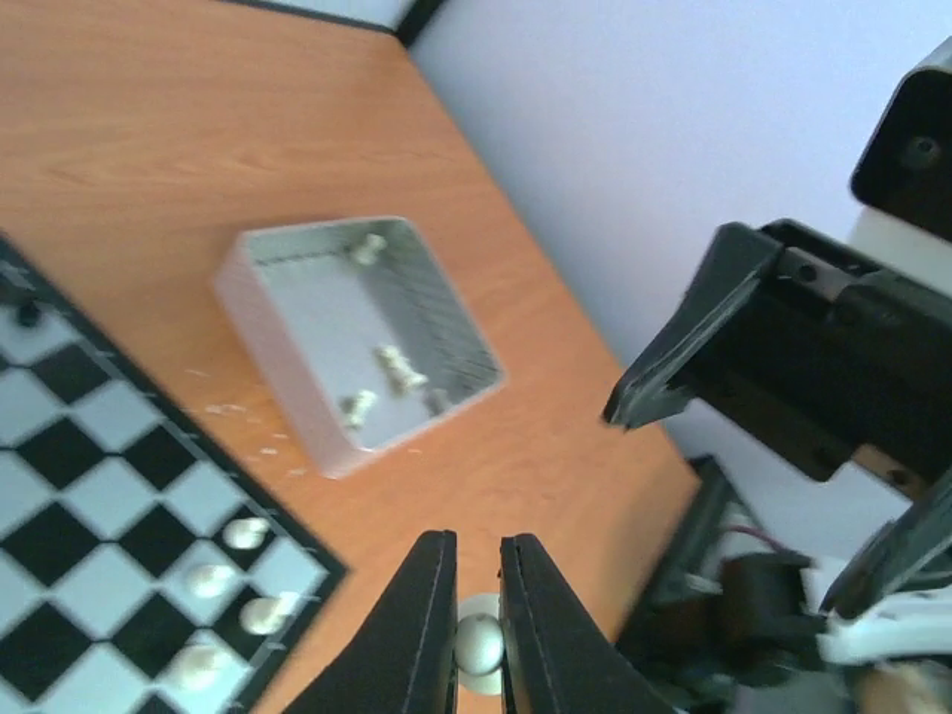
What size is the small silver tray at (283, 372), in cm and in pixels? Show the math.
True size ≈ 18.1 cm
Edge pixels: (296, 225), (418, 431)
Size in the image = √((418 - 296)² + (431 - 225)²) = 239 px
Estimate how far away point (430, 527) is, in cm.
42.7
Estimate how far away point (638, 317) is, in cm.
77.2
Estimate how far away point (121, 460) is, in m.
0.30
